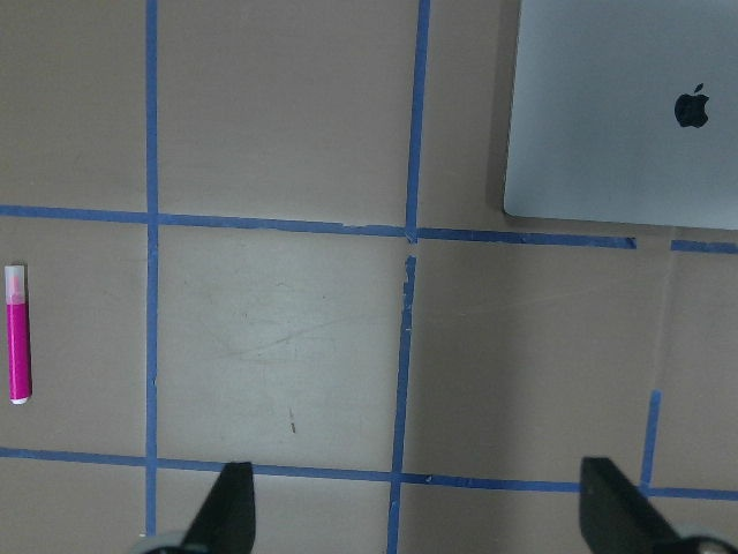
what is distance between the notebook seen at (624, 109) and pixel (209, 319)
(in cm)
roughly 41.4 cm
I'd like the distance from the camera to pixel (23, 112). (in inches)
roughly 18.7 in
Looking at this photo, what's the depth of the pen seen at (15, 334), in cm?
roughly 49.4 cm
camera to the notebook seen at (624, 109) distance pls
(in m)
roughly 0.459 m
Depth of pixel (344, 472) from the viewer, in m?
roughly 0.515 m
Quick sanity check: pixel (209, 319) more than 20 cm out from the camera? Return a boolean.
true
